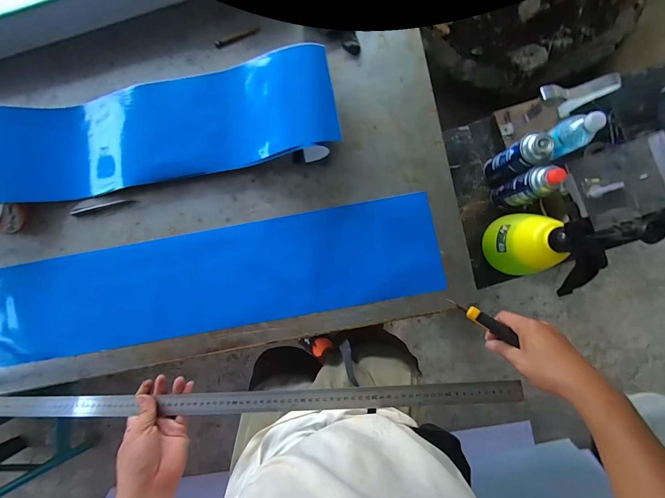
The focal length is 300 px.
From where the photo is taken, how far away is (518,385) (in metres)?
0.409

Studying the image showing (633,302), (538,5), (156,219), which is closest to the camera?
(156,219)

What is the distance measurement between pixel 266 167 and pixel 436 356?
113.2cm

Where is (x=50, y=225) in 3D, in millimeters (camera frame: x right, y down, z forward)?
(-594, -50, 633)

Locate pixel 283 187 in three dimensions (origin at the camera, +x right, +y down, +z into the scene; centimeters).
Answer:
(-9.9, -12.6, 61.2)

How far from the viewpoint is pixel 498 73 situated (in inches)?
48.80

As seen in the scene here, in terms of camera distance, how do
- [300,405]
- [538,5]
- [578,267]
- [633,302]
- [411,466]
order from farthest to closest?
[633,302] > [538,5] > [578,267] > [300,405] > [411,466]

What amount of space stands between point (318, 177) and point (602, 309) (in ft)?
4.646

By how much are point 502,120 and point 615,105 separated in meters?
0.307

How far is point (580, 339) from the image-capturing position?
1301mm

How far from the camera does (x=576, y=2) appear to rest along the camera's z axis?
122.3cm

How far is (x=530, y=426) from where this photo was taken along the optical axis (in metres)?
1.270

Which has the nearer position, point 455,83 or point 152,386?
point 152,386

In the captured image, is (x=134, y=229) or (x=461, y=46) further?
(x=461, y=46)

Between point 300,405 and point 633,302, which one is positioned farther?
point 633,302

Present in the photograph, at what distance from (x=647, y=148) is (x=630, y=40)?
105.1 centimetres

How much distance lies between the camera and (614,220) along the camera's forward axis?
0.676 m

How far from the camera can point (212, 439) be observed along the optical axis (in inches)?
50.20

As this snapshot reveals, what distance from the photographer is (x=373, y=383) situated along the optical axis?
519 millimetres

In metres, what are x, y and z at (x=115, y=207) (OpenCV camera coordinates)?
(-0.434, -0.084, 0.602)

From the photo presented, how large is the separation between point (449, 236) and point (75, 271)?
79.7cm

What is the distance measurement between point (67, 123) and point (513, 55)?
156.1 centimetres

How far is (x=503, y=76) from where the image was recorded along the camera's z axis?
123.2 centimetres
